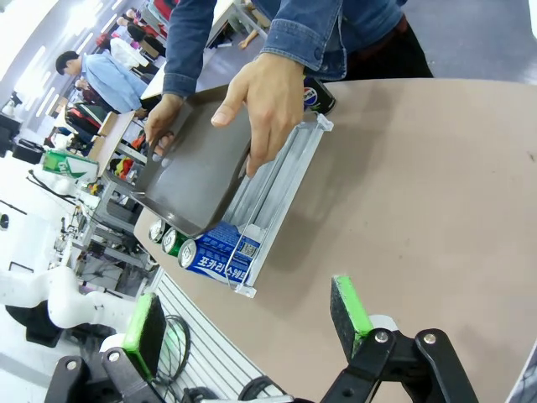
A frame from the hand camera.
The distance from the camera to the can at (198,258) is 0.492 m.
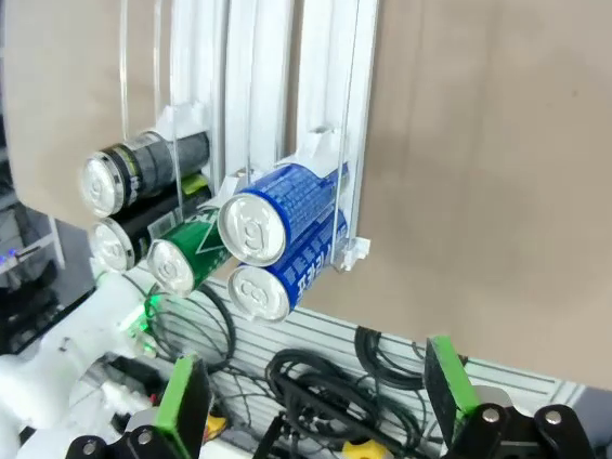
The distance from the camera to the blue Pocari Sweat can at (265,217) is 0.244 m.
